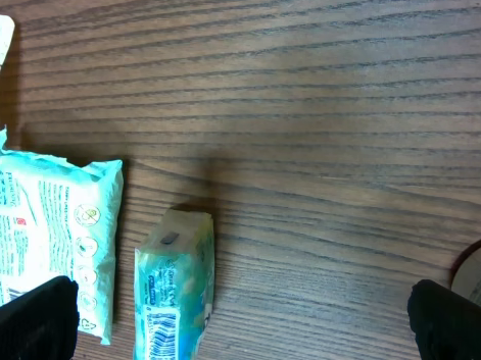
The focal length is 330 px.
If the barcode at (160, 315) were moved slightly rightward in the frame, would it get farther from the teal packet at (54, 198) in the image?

yes

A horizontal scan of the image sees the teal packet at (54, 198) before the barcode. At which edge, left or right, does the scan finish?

right

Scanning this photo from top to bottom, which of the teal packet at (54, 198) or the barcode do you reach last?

the barcode

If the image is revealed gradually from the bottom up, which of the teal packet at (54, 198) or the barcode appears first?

the barcode

